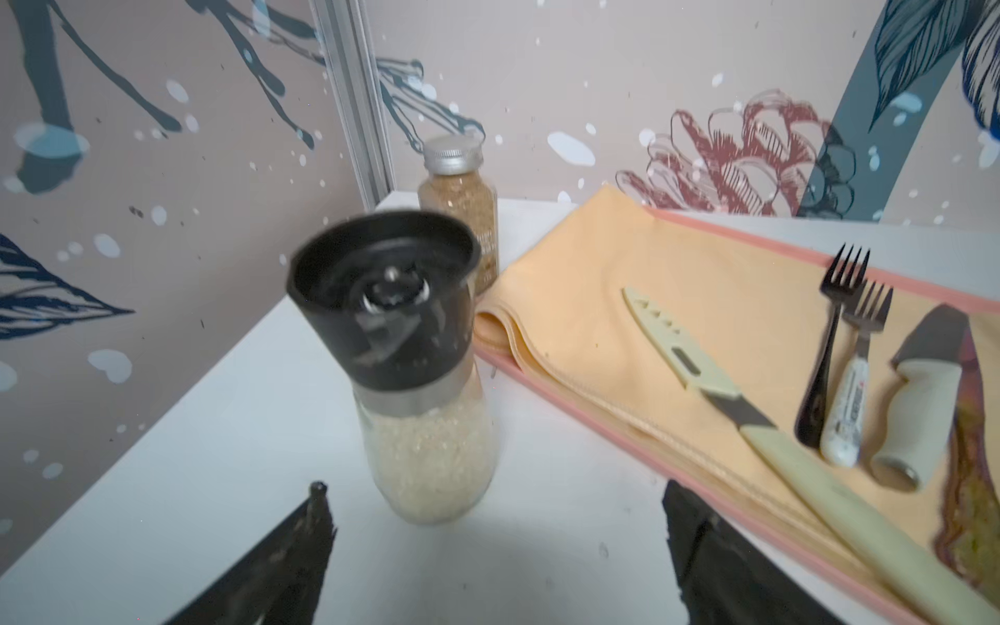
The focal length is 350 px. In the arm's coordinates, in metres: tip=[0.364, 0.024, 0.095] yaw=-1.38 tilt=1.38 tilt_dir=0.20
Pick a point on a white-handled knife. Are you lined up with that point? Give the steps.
White-handled knife: at (835, 498)
Going straight down, the gripper lands at: (501, 605)
Offset right in the image ≈ 0.153 m
Offset up in the image ≈ 0.032 m
Image right, in the arm's axes = (cos(yaw), sin(yaw)) = (cos(-1.38), sin(-1.38)) = (0.190, -0.982)
Image up, in the arm's axes = (-sin(yaw), cos(yaw)) = (0.982, 0.190)
Move = offset right × image right + offset up × image up = 0.153 × (0.190, -0.982) + 0.032 × (0.982, 0.190) = (0.060, -0.144) m
New position = tip + move = (0.364, 0.024) + (0.060, -0.144) = (0.424, -0.120) m
Distance to move = √(0.060² + (-0.144)²) = 0.156 m
Lined up (within 0.02 m)? 0.156 ≥ 0.02, so no
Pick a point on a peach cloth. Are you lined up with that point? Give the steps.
Peach cloth: at (741, 294)
Going straight down, the gripper lands at: (501, 605)
Offset right in the image ≈ 0.196 m
Offset up in the image ≈ 0.187 m
Image right, in the arm's axes = (cos(yaw), sin(yaw)) = (cos(-1.38), sin(-1.38)) = (0.190, -0.982)
Image up, in the arm's axes = (-sin(yaw), cos(yaw)) = (0.982, 0.190)
Move = offset right × image right + offset up × image up = 0.196 × (0.190, -0.982) + 0.187 × (0.982, 0.190) = (0.221, -0.157) m
New position = tip + move = (0.364, 0.024) + (0.221, -0.157) = (0.585, -0.133) m
Distance to move = √(0.221² + (-0.157)²) = 0.271 m
Lined up (within 0.02 m)? 0.271 ≥ 0.02, so no
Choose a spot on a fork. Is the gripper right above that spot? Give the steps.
Fork: at (841, 430)
Going straight down, the gripper lands at: (501, 605)
Offset right in the image ≈ 0.180 m
Offset up in the image ≈ 0.064 m
Image right, in the arm's axes = (cos(yaw), sin(yaw)) = (cos(-1.38), sin(-1.38)) = (0.190, -0.982)
Image up, in the arm's axes = (-sin(yaw), cos(yaw)) = (0.982, 0.190)
Move = offset right × image right + offset up × image up = 0.180 × (0.190, -0.982) + 0.064 × (0.982, 0.190) = (0.097, -0.165) m
New position = tip + move = (0.364, 0.024) + (0.097, -0.165) = (0.461, -0.141) m
Distance to move = √(0.097² + (-0.165)²) = 0.191 m
Lined up (within 0.02 m)? 0.191 ≥ 0.02, so no
